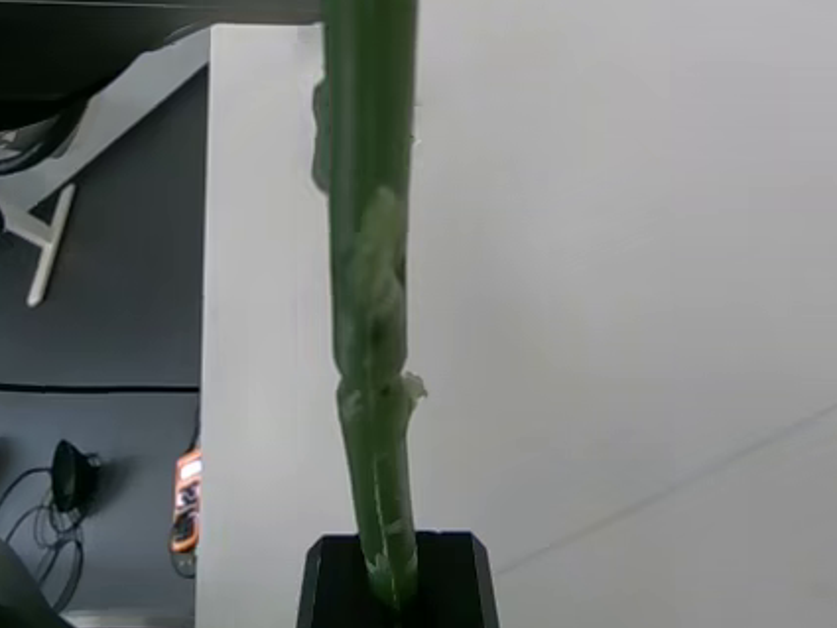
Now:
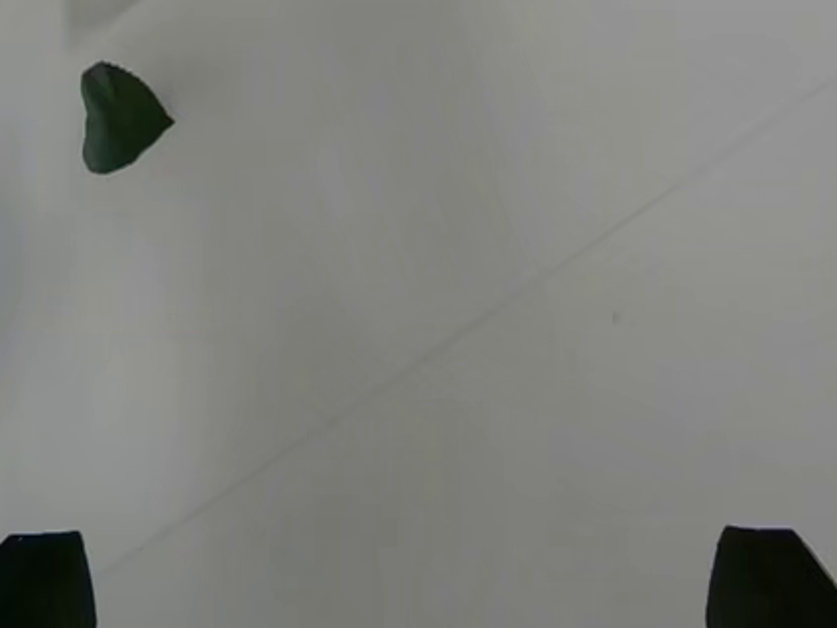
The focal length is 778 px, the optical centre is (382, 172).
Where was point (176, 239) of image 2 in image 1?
[412, 270]
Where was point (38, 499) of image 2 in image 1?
[258, 548]
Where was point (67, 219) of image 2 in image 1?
[294, 240]
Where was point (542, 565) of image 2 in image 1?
out of view
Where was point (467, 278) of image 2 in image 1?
[801, 349]
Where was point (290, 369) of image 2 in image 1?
[554, 440]
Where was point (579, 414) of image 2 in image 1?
out of view
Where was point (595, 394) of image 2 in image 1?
out of view
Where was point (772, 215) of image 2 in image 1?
out of view
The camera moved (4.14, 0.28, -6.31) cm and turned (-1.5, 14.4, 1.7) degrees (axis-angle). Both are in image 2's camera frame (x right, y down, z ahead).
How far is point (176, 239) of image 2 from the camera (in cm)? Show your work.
Match in image 1: (412, 270)
Lens distortion: small
Without the rotation = (412, 270) rotated by (1.5, -14.4, -1.7) degrees = (217, 253)
Disparity in x = 217 − 176 = 41 px
Pixels from centre = 217 − 382 = -165 px
Depth = (focal length × move right − pixels from centre × move ahead) / disparity = (778 × 4.14 − (-165) × (-6.31)) / 41 = (3220.92 − 1041.15) / 41 = 2179.77 / 41 = 53.2 cm
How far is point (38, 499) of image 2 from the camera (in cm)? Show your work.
Match in image 1: (258, 548)
Lens distortion: small
Without the rotation = (258, 548) rotated by (1.5, -14.4, -1.7) degrees = (60, 556)
Disparity in y = 556 − 499 = 57 px
Pixels from centre = 556 − 172 = 384 px
Depth = (focal length × move down − pixels from centre × move ahead) / disparity = (778 × 0.28 − 384 × (-6.31)) / 57 = (217.84 − (-2423.04)) / 57 = 2640.88 / 57 = 46.3 cm
